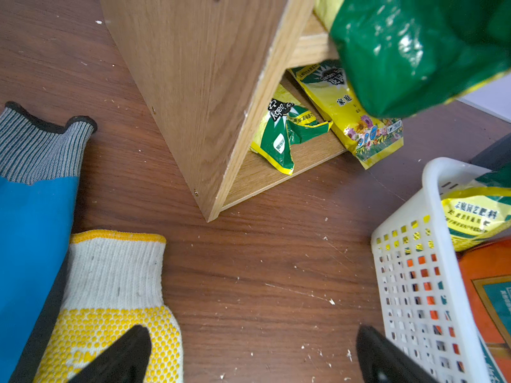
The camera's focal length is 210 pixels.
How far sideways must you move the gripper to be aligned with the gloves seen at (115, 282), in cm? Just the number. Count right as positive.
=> -10.8
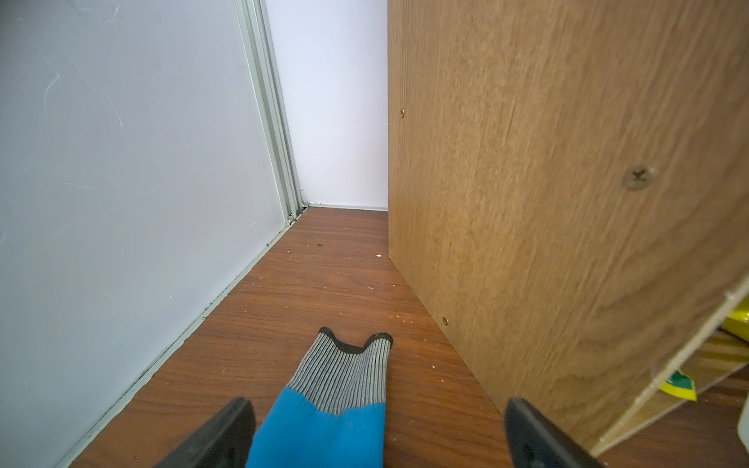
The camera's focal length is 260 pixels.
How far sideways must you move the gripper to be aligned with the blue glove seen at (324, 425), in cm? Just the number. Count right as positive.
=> -3.2
